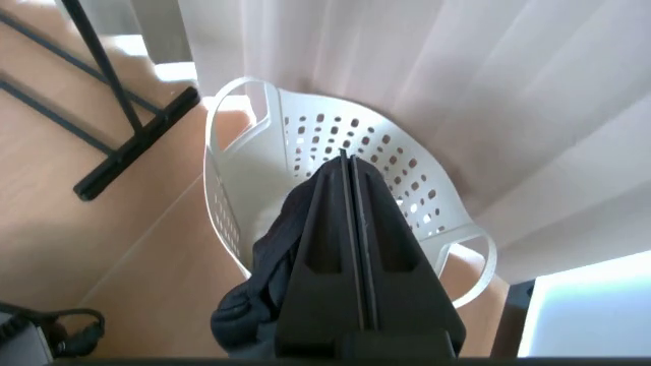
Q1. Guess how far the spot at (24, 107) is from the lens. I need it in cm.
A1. Its depth is about 82.6 centimetres.

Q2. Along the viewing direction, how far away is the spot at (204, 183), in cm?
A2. The spot at (204, 183) sits about 47.2 centimetres away.

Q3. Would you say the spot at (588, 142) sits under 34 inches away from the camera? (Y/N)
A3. Y

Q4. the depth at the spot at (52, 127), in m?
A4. Approximately 0.817 metres.

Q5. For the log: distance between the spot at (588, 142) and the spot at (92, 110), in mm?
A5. About 1071 millimetres, straight-line.

